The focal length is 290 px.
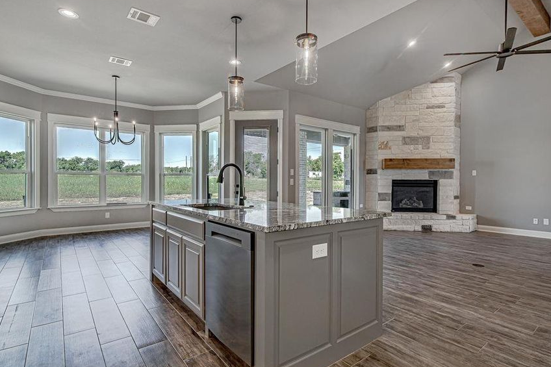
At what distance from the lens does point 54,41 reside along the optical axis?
3.71 m

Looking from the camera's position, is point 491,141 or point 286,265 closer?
point 286,265

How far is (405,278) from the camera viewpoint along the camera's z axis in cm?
341

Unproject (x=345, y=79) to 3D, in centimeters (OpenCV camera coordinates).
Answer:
(133, -196, 550)

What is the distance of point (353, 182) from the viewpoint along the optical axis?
6.91 metres

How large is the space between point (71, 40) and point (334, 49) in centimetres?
357

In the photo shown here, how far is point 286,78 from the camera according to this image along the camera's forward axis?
502 cm

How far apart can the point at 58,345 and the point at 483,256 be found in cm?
520

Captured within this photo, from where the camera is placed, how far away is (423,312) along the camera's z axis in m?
2.55

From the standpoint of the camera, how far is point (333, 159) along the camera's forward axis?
21.3ft

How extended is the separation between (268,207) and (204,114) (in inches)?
179

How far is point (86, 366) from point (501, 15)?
682cm

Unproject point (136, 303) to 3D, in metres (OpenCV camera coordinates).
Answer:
(-1.29, 1.12, 2.71)

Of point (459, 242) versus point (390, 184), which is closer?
point (459, 242)

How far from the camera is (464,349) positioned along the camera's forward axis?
1.99 m

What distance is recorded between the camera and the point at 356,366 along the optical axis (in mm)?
1816

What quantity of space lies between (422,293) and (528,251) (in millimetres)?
3072

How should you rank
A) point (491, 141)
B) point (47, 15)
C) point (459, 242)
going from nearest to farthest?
point (47, 15), point (459, 242), point (491, 141)

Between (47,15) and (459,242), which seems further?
(459,242)

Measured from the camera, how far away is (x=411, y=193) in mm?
6821

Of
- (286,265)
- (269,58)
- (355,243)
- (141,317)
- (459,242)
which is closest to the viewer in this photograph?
(286,265)

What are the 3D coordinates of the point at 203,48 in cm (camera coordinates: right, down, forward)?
(-96, -181, 392)

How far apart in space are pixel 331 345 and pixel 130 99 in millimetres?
6314
